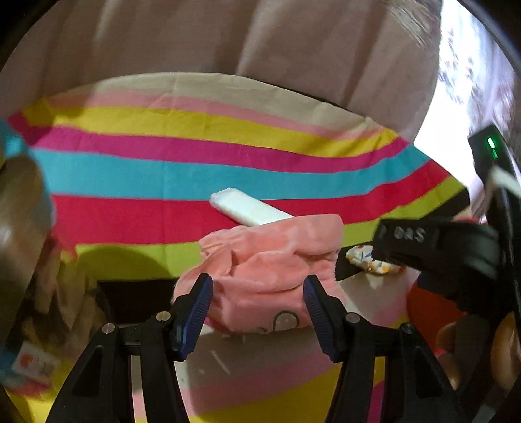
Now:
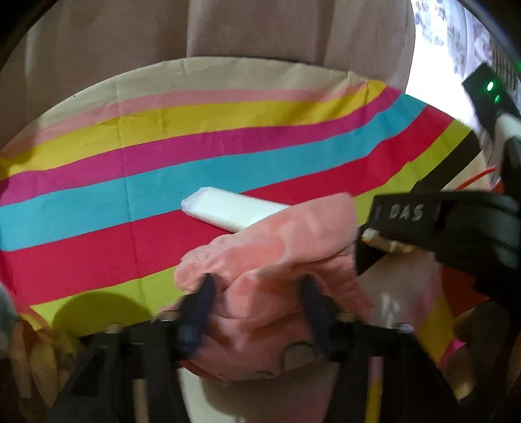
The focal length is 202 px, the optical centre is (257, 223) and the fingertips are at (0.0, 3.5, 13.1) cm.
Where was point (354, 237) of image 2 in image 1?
[338, 247]
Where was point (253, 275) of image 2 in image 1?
[262, 255]
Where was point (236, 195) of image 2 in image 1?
[256, 200]
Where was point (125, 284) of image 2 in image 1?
[150, 246]
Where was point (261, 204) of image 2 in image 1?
[275, 211]
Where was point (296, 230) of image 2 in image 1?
[298, 233]
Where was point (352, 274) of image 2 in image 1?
[333, 275]
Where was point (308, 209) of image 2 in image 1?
[310, 220]
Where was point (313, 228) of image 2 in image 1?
[310, 234]
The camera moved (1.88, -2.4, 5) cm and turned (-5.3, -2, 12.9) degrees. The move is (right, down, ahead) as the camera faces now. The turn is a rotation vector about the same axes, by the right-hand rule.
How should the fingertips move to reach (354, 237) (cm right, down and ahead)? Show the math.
Same point in image 1: (338, 247)
Lens distortion: small
With the camera's turn undone = (338, 247) rotated by (5.3, 2, -12.9) degrees = (347, 209)
Shift in y = 209 - 237 = -28 px
Pixels from centre = 209 - 223 = -14 px
Depth = (focal length * move down - pixels from centre * move ahead) / shift = (202 * (-2.4) - (-14) * 5) / (-28) = (-484.8 - (-70)) / (-28) = -414.8 / (-28) = 14.8 cm
Right of the camera: about 7.8 cm
Down from the camera: about 1.1 cm
Offset = (right, down, depth) - fingertips = (7.8, 1.1, 14.8) - (0.0, 3.5, 13.1) = (7.8, -2.4, 1.7) cm
Would closing now pinch that exact spot? no
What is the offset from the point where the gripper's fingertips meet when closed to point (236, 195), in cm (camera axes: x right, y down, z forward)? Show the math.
Same point in image 1: (256, 200)
Lens distortion: small
With the camera's turn undone = (256, 200) rotated by (5.3, 2, -12.9) degrees = (256, 181)
Shift in x = 256 - 236 = 20 px
Pixels from centre = 256 - 257 = -1 px
Depth = (focal length * move right - pixels from centre * move ahead) / shift = (202 * 1.88 - (-1) * 5) / 20 = (379.76 - (-5)) / 20 = 384.76 / 20 = 19.2 cm
Right of the camera = (x - centre x) * depth / focal length = (236 - 257) * 19.2 / 202 = -2.0 cm
Down from the camera = (y - centre y) * depth / focal length = (195 - 223) * 19.2 / 202 = -2.7 cm
Offset = (right, down, depth) - fingertips = (-2.0, -2.7, 19.2) - (0.0, 3.5, 13.1) = (-2.0, -6.2, 6.1) cm
Would closing now pinch that exact spot? no
